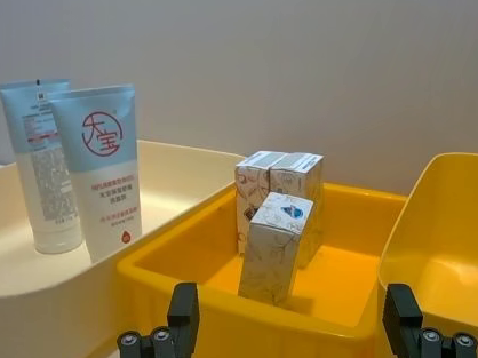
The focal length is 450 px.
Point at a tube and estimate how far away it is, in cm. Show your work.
Pixel: (32, 132)
Edge pixels: (33, 81), (48, 252)
Size in pixels = √((48 − 33)² + (252 − 81)²) = 172 px
True size ≈ 17.3 cm
Distance = focal length × true size / size in pixels = 450 × 17.3 / 172 = 45.3 cm
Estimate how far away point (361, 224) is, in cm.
46.9
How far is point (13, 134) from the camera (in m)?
0.415
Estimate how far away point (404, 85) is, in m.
0.437
